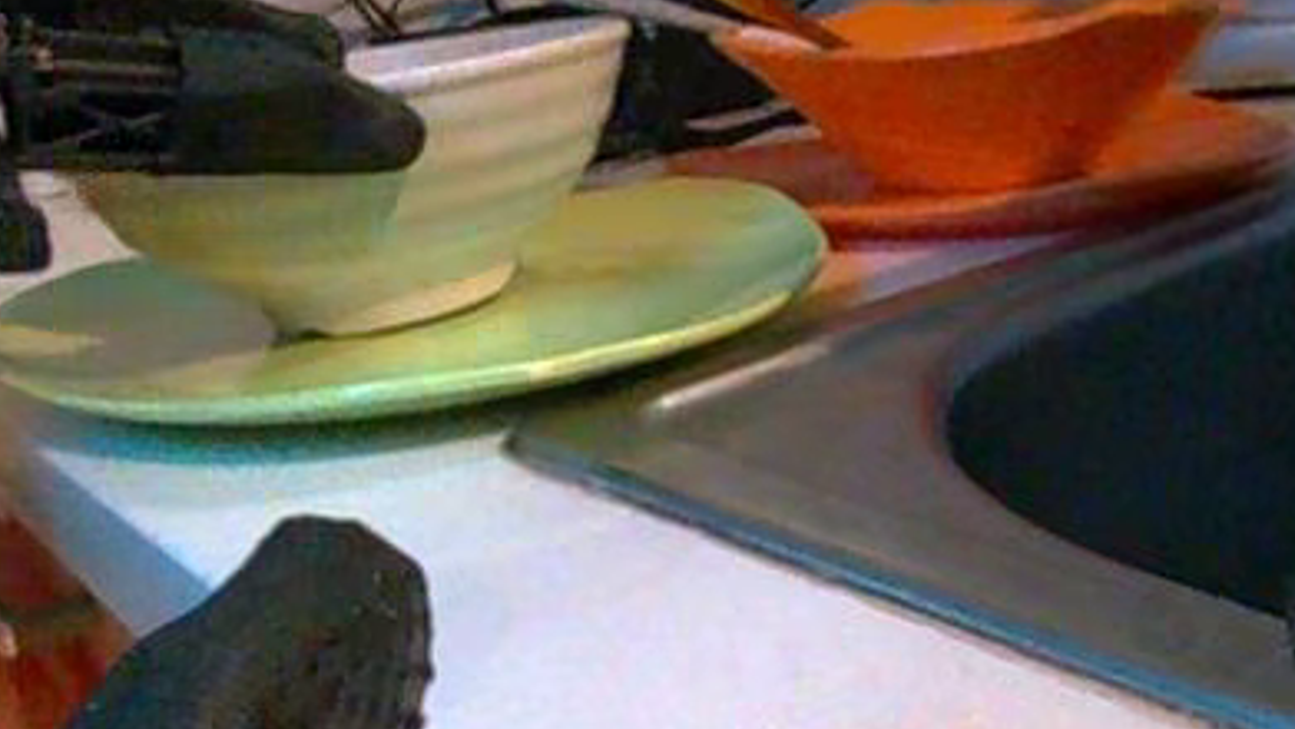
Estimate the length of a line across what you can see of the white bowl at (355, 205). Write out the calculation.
True span ≈ 10.6 cm
Edge pixels: (199, 277), (614, 87)
Span in pixels = sqrt((614 - 199)^2 + (277 - 87)^2) = 456 px
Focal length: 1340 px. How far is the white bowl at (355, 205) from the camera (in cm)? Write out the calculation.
Distance = focal length * true span / span in pixels = 1340 * 10.6 / 456 = 31.1 cm
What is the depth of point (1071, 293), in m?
0.352
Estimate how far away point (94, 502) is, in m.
0.275
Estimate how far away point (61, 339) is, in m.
0.336
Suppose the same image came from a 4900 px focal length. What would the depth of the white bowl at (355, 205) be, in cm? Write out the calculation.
Distance = focal length * true span / span in pixels = 4900 * 10.6 / 456 = 113.9 cm
